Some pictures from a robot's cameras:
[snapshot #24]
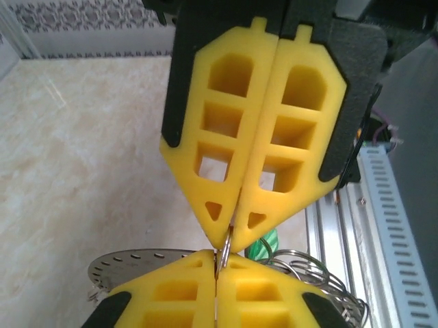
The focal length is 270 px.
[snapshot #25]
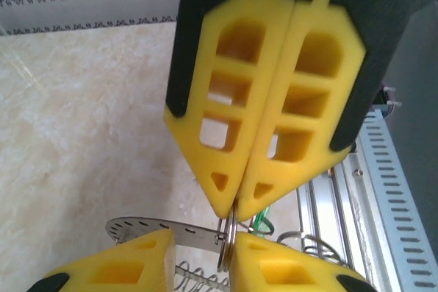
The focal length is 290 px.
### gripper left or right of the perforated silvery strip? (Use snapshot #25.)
left

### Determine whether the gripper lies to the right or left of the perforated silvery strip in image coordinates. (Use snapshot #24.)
left

